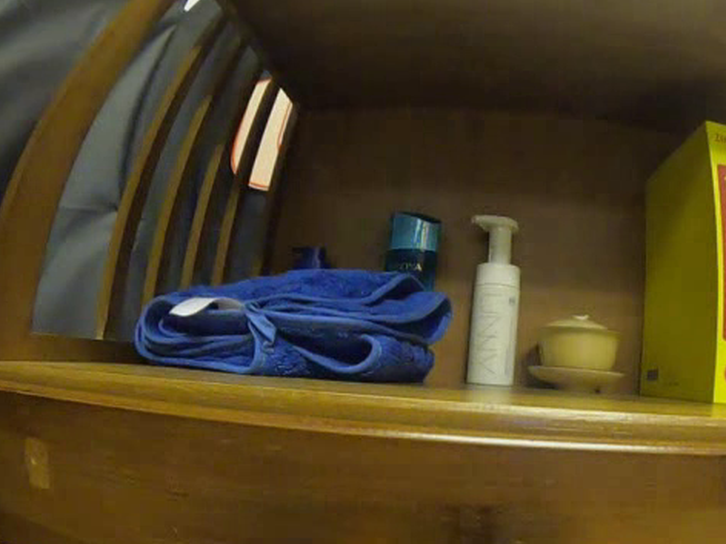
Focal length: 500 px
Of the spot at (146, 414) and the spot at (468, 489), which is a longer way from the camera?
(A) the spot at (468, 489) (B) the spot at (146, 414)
(B) the spot at (146, 414)
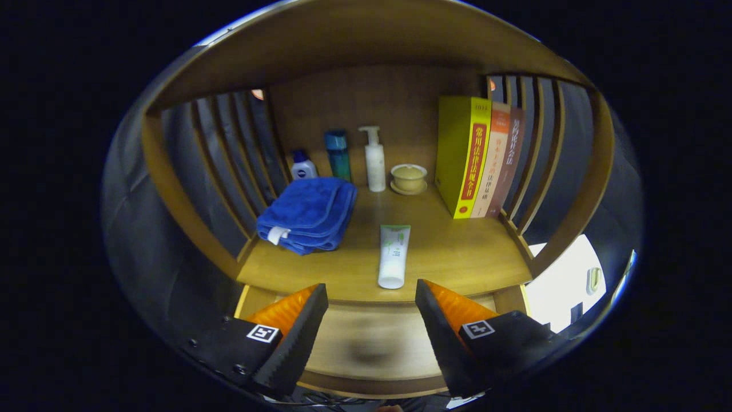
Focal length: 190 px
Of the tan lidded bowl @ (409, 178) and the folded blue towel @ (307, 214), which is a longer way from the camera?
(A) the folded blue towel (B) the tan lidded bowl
(B) the tan lidded bowl
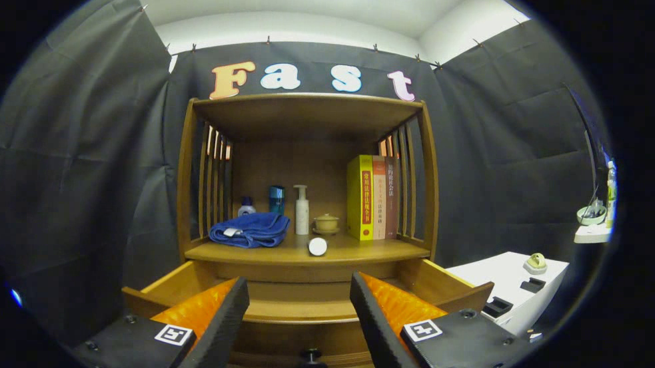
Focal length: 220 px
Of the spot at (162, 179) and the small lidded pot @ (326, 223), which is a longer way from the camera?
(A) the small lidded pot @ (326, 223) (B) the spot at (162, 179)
(B) the spot at (162, 179)
